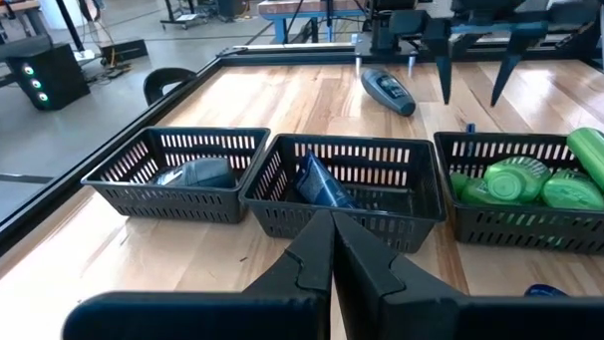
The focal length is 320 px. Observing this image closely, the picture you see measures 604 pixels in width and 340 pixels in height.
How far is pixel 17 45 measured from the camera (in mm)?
3364

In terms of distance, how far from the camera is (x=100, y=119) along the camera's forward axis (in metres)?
3.040

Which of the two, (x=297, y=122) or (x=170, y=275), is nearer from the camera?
(x=170, y=275)

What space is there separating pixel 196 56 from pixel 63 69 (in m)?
1.717

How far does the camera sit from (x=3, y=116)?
3286 millimetres

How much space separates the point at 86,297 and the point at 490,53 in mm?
773

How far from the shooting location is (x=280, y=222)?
0.886 feet

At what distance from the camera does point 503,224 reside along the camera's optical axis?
0.244 m

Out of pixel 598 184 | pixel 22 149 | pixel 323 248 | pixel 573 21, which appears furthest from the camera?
pixel 22 149

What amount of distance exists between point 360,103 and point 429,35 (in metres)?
0.184

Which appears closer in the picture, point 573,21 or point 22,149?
point 573,21

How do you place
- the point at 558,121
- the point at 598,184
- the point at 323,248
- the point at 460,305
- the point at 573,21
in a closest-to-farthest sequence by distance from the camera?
the point at 460,305
the point at 323,248
the point at 598,184
the point at 573,21
the point at 558,121

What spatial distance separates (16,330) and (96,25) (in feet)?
21.430

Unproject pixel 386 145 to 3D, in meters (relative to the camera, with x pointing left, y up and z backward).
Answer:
(-0.083, 0.025, -0.320)

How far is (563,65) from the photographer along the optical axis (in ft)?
2.011

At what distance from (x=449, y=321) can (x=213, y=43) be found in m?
5.558

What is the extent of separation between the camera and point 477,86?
556 mm

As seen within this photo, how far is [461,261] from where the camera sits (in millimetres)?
257

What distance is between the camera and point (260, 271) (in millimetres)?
267

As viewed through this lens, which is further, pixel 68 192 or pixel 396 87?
pixel 396 87

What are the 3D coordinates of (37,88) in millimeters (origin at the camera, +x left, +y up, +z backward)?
(2604, 804, -3167)

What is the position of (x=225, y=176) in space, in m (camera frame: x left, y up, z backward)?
(0.077, -0.007, -0.326)

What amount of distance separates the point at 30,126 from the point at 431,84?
12.255 ft
